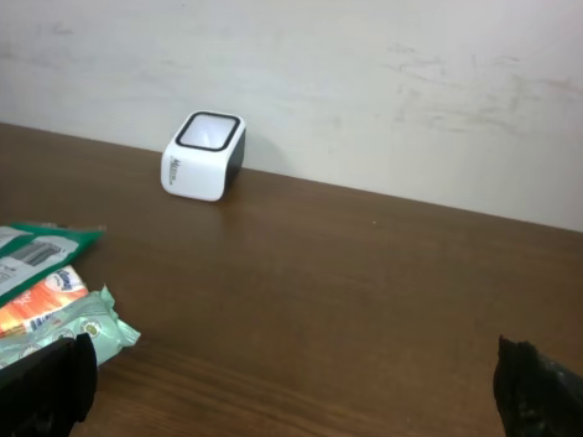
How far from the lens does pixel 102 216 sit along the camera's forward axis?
48.3cm

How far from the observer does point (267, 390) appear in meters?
0.292

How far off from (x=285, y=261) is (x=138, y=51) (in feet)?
1.395

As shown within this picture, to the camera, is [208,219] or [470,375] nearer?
[470,375]

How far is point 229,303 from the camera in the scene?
1.216ft

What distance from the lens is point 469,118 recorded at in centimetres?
55.4

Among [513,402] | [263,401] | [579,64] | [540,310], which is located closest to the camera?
[513,402]

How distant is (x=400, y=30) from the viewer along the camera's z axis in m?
0.526

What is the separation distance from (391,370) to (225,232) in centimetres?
24.9

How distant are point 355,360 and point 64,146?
0.595m

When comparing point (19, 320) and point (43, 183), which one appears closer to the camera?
point (19, 320)

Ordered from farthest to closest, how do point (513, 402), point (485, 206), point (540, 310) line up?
point (485, 206) > point (540, 310) > point (513, 402)

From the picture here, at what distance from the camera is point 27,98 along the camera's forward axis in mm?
702

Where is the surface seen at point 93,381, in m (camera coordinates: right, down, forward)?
(-0.049, 0.040, 0.098)

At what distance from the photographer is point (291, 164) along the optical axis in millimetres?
644

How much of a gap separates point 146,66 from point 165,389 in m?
0.517

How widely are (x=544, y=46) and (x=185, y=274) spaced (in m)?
0.508

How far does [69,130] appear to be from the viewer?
2.330 ft

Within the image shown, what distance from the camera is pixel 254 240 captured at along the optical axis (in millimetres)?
471

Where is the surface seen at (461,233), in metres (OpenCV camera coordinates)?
(0.229, 0.020, 0.544)

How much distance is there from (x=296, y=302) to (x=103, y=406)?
181mm

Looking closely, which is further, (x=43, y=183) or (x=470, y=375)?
(x=43, y=183)

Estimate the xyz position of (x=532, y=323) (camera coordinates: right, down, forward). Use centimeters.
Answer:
(23.5, 10.2, 39.2)
